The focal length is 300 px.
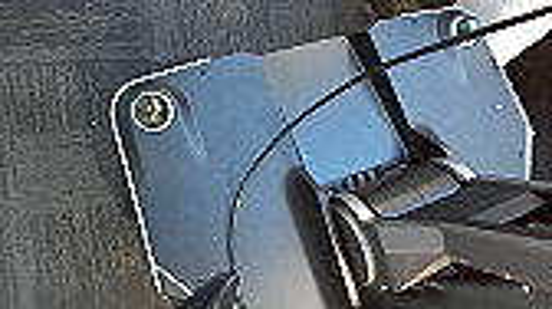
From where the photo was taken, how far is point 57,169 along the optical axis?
62.0cm

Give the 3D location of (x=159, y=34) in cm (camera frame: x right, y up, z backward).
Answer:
(-26.9, 30.7, -70.1)

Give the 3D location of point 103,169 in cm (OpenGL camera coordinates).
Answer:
(-37.2, -1.5, -64.7)

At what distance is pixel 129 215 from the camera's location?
2.131 ft

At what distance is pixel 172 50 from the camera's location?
0.696m

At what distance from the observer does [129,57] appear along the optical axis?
2.212 feet

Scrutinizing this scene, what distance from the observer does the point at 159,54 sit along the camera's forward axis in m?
0.688

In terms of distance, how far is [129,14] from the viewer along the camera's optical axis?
70.2cm

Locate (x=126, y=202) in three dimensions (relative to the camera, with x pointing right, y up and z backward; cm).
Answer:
(-32.2, -8.7, -65.0)

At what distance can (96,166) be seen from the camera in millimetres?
644

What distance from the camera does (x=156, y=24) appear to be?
70.6cm

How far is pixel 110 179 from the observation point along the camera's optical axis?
648mm
